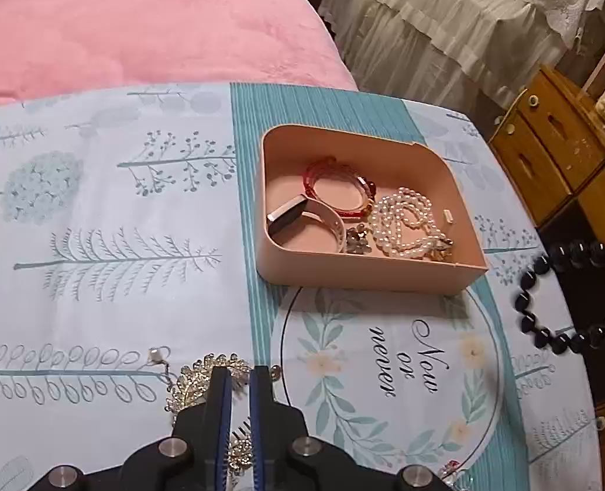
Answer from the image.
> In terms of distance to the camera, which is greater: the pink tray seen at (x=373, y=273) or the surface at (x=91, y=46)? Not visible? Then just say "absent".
surface at (x=91, y=46)
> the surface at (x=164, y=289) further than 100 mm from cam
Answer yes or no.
yes
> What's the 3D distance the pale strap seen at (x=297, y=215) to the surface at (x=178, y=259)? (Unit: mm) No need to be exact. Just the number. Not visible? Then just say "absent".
99
